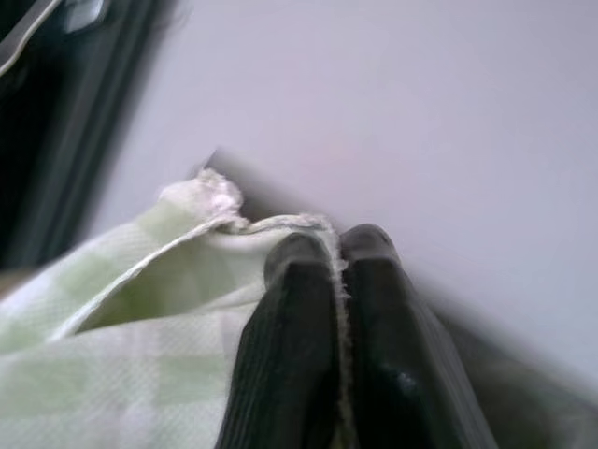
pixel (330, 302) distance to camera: 66 millimeters
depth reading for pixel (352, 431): 63 millimeters
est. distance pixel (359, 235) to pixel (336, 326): 30 millimeters
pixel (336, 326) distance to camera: 66 millimeters
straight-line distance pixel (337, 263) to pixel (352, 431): 32 millimeters
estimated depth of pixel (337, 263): 82 millimeters
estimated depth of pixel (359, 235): 91 millimeters
